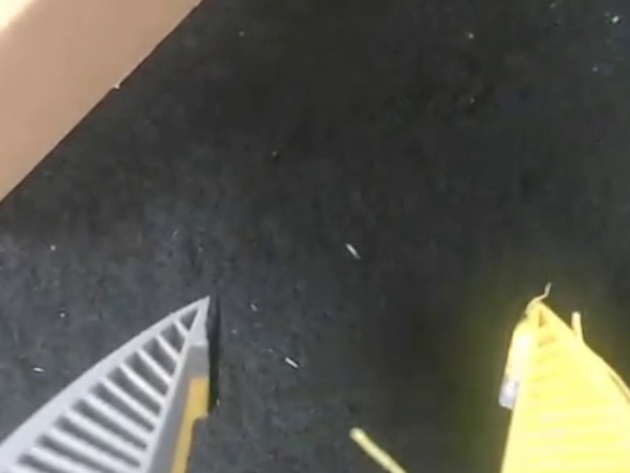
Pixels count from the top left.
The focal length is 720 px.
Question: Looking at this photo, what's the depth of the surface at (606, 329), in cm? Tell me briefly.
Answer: It's about 16.5 cm away.

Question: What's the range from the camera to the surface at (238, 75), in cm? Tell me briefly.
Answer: Looks like 17.7 cm.

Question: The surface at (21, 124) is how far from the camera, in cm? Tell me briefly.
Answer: About 15.7 cm.

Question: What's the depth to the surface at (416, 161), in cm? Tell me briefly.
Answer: I'd estimate 17.1 cm.

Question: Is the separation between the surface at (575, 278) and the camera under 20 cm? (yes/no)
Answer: Yes.

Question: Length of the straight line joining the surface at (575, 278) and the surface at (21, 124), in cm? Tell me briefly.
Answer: About 12.9 cm apart.

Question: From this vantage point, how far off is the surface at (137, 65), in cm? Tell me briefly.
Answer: 17.9 cm or so.

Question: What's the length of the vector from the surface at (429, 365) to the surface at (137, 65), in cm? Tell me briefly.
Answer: ~10.2 cm

